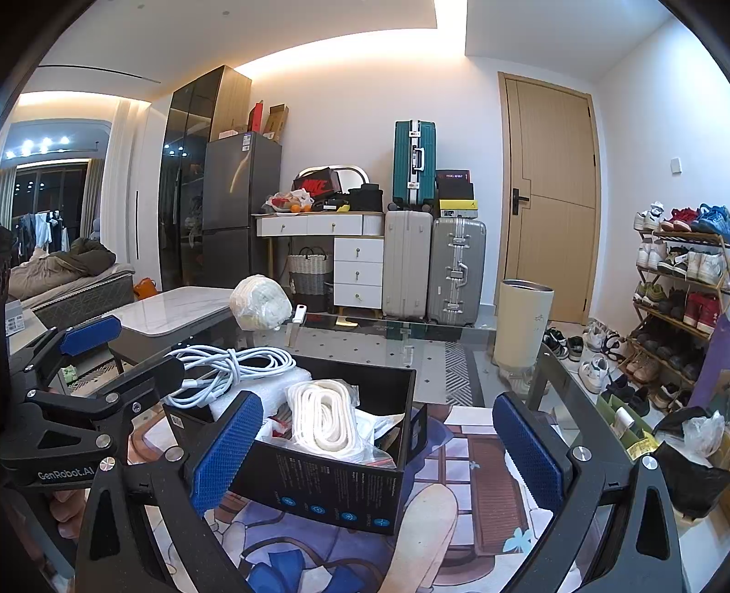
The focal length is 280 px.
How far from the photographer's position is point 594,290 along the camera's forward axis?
5.992 feet

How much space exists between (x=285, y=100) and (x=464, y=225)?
2082 millimetres

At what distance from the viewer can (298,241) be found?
231.3 centimetres

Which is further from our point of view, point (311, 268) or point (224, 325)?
point (311, 268)

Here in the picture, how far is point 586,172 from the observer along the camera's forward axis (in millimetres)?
1641

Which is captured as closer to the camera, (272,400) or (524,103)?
(272,400)

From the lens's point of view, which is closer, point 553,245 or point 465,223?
point 465,223

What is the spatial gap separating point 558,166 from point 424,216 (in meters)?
1.340

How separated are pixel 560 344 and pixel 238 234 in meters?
2.299

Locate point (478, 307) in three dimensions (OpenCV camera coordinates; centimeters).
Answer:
(72.5, 6.3, 170.7)

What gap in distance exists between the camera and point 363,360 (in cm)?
41.0

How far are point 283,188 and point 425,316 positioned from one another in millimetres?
1673

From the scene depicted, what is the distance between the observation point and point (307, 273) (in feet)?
6.639

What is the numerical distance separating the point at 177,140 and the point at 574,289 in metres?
3.991

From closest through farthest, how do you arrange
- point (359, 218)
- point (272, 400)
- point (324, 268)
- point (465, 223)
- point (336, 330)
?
point (272, 400) → point (336, 330) → point (465, 223) → point (359, 218) → point (324, 268)

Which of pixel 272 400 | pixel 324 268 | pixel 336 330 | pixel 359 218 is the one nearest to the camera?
pixel 272 400

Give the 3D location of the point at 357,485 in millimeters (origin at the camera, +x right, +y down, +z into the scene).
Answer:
(-5, 102, 129)

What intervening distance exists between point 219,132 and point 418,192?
1889mm

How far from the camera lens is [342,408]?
18.3 centimetres

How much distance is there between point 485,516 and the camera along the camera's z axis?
143 millimetres

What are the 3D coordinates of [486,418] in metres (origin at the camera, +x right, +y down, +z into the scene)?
(0.130, 0.130, 0.262)

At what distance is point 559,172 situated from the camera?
5.665 feet

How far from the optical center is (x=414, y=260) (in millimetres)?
1748
